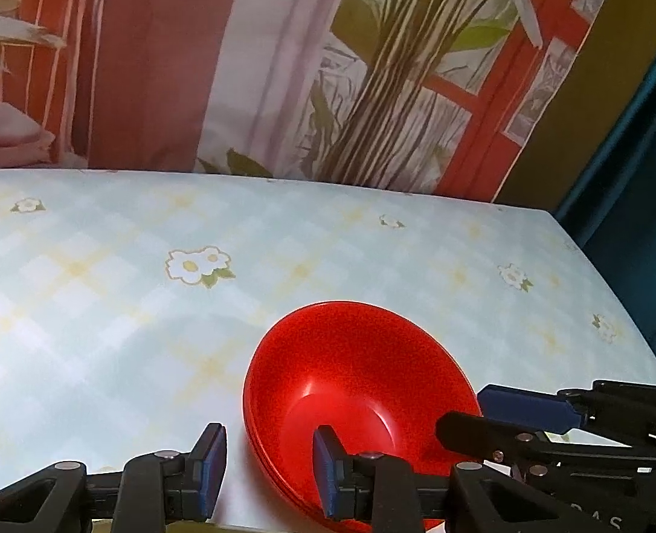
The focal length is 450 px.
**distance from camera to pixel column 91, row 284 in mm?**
244

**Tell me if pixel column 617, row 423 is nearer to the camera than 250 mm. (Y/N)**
Y

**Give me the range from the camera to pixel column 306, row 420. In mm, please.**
204

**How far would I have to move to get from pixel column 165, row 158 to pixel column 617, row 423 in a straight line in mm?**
446

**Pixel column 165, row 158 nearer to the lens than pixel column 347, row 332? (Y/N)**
N

